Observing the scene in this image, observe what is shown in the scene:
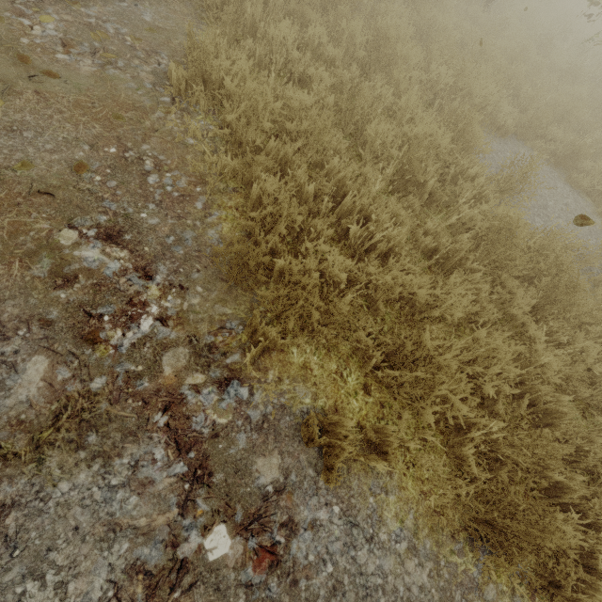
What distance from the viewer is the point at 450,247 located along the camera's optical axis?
10.9ft

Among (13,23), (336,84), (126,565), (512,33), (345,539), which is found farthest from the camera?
(512,33)

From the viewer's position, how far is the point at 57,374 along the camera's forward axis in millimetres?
1790

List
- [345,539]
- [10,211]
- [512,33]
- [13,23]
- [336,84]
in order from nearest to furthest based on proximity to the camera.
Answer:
[345,539] < [10,211] < [13,23] < [336,84] < [512,33]

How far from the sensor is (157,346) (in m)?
2.05

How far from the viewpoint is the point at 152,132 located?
2850 mm

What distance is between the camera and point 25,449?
1603mm

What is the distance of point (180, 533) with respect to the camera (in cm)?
168

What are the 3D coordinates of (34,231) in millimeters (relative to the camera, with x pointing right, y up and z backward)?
(-1848, 479, -2086)

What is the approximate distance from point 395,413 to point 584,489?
5.70 feet

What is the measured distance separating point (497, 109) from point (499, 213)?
407 cm

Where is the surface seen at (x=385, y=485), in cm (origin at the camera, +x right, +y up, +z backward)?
(62, -135, -221)

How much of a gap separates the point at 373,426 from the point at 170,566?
4.94 feet

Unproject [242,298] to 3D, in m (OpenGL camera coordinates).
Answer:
(-0.48, 0.02, -2.44)

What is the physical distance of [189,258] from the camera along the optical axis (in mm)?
2426

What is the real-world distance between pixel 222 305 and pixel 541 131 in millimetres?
7640

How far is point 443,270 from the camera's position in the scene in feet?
11.1

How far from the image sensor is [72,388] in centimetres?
179

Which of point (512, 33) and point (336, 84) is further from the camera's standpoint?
point (512, 33)

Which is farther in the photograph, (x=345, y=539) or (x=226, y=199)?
(x=226, y=199)

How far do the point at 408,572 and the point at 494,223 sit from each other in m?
3.40

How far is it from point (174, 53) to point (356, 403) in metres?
4.27

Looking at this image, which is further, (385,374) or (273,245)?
(273,245)
